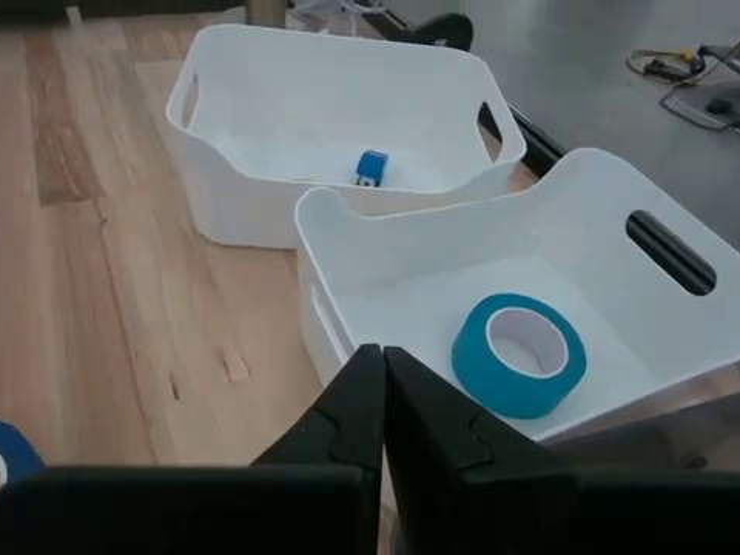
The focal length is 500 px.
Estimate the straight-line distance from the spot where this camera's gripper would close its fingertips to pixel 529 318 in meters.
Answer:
0.177

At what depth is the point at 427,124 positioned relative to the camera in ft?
1.278

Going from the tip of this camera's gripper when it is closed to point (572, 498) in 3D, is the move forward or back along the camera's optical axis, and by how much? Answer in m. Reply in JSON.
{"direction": "back", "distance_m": 0.073}

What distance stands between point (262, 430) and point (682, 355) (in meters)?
0.217

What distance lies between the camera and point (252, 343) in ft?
0.868

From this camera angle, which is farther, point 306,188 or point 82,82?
point 82,82

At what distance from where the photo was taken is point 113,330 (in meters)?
0.255

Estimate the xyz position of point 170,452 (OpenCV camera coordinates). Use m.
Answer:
(-0.089, 0.078, 0.219)

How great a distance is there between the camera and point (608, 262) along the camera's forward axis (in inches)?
11.93

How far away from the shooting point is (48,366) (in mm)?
235

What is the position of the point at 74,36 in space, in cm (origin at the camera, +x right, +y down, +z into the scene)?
(-28.4, -23.2, 46.4)

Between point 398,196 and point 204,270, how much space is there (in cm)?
12.1

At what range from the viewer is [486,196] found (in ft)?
0.955

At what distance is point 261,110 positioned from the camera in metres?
0.371

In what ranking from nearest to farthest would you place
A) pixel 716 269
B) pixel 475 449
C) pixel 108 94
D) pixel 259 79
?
pixel 475 449 < pixel 716 269 < pixel 259 79 < pixel 108 94

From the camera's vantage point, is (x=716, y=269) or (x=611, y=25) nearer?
(x=716, y=269)

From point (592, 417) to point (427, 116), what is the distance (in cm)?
27.4

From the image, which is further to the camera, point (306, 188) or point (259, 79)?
point (259, 79)

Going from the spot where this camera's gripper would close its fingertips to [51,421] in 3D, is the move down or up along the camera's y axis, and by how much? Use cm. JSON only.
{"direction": "down", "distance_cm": 4.6}

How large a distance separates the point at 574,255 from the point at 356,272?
0.458 feet

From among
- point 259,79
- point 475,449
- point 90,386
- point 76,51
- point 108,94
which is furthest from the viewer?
point 76,51

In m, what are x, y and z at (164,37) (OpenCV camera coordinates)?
(-0.205, -0.239, 0.488)

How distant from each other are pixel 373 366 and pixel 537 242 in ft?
0.854

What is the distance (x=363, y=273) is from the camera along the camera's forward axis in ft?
0.918

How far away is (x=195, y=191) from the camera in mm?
282

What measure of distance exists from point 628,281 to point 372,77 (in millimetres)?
217

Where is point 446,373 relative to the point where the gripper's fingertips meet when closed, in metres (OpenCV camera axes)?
(0.037, 0.031, 0.157)
